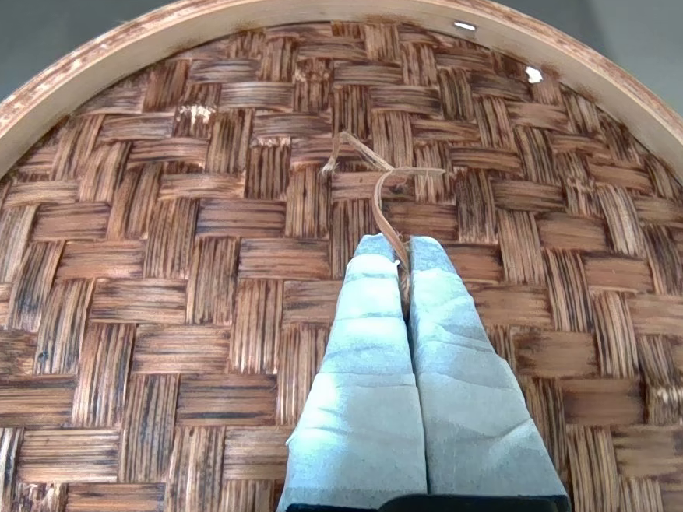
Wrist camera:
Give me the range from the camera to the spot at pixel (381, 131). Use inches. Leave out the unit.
6.9
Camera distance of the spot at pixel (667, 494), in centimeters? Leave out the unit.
13.7
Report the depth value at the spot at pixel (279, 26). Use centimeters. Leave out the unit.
19.4
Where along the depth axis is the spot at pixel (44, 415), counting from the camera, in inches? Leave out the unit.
5.3
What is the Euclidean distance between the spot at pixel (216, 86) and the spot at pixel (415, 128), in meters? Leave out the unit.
0.071
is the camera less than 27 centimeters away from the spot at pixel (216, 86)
yes
